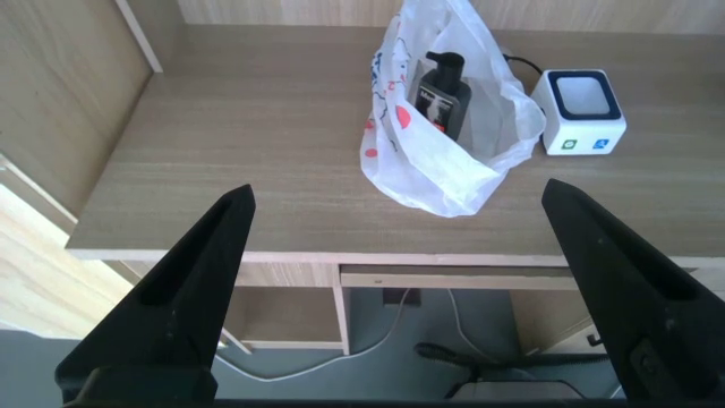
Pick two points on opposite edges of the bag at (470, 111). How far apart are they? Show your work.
Physical size: about 21.2 cm
Endpoints: (372, 98), (544, 121)
Size in pixels = sqrt((544 - 372)^2 + (121 - 98)^2) = 174 px
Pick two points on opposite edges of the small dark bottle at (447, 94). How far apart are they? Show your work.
Physical size: about 6.2 cm
Endpoints: (419, 87), (469, 100)
Size in pixels = sqrt((469 - 419)^2 + (100 - 87)^2) = 52 px
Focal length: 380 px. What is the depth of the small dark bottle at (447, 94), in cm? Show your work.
Distance from the camera = focal length * physical size / size in pixels = 380 * 6.2 / 52 = 45.3 cm
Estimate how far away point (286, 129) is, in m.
0.532
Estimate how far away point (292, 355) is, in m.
1.015
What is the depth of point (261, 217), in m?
0.451
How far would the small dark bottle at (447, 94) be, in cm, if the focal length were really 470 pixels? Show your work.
Distance from the camera = focal length * physical size / size in pixels = 470 * 6.2 / 52 = 56.0 cm
